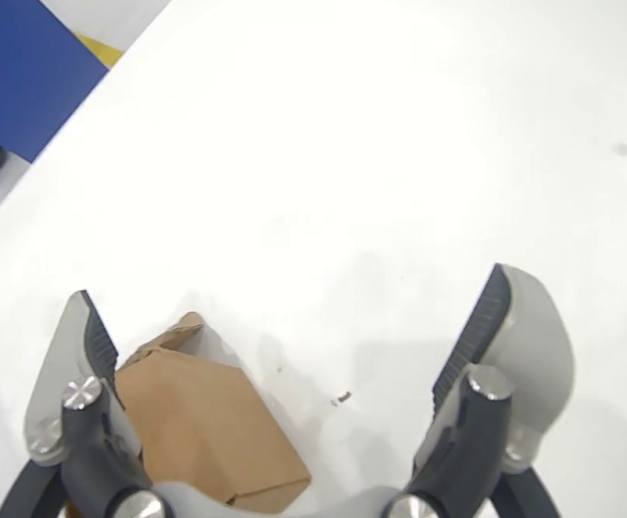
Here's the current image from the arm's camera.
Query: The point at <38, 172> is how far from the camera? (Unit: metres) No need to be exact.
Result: 0.42 m
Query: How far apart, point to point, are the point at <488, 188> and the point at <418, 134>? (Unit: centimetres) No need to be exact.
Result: 6 cm
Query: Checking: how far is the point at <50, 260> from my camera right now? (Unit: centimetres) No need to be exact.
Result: 34 cm
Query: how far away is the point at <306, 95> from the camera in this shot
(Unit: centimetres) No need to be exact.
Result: 32 cm
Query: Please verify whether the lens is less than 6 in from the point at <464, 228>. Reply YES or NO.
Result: NO
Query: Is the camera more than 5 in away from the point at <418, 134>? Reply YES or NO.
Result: YES
